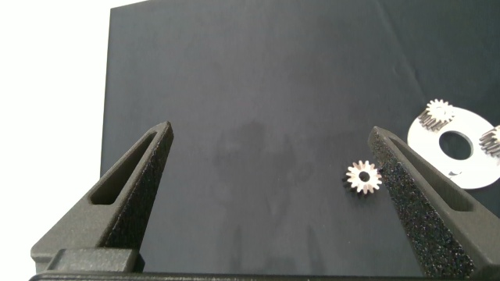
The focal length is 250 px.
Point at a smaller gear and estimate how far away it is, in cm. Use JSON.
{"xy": [363, 174], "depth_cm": 38.4}
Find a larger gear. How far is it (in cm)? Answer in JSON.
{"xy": [490, 139], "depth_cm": 38.8}
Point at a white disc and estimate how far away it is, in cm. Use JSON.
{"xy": [473, 172], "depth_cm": 38.6}
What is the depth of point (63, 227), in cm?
6.8
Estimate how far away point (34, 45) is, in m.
0.57
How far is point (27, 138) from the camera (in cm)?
47.9
